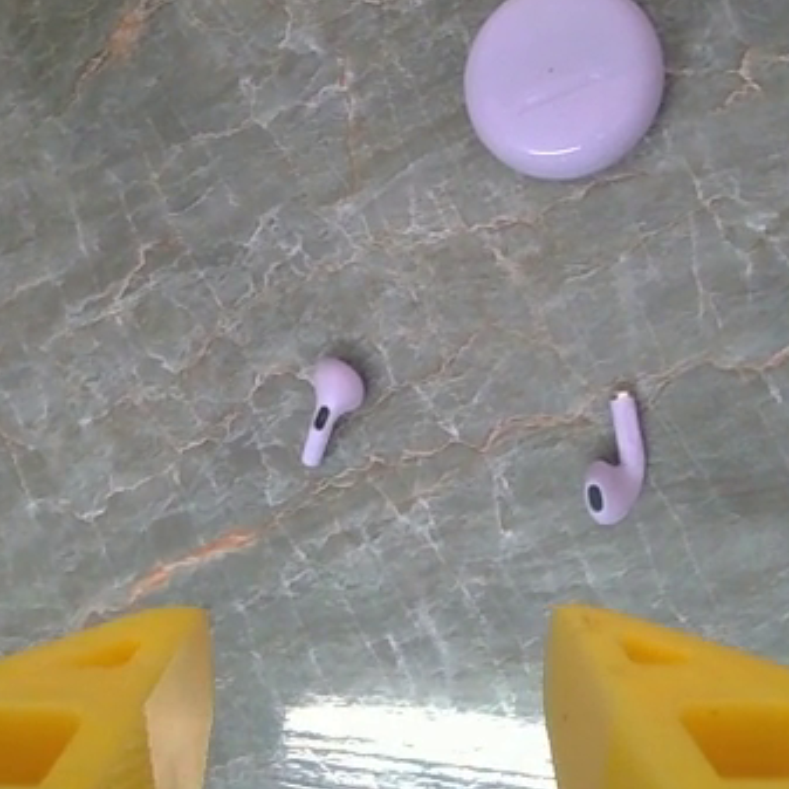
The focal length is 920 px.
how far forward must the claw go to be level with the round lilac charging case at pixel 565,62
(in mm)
155 mm
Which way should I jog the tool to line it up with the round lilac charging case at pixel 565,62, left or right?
right
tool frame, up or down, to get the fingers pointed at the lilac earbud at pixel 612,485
down
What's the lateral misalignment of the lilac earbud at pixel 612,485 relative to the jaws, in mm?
right: 59 mm
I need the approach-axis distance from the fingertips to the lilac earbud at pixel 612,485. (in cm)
11.6 cm
